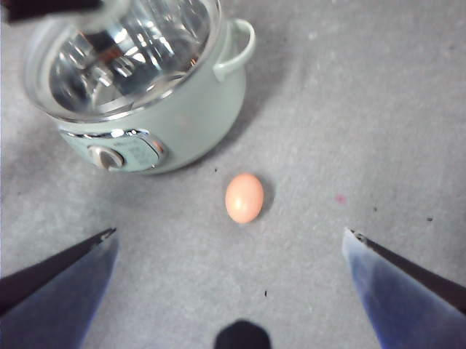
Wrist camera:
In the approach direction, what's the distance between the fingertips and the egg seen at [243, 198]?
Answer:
8.3 inches or so.
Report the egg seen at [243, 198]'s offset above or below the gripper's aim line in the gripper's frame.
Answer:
Go 3.3 inches down.
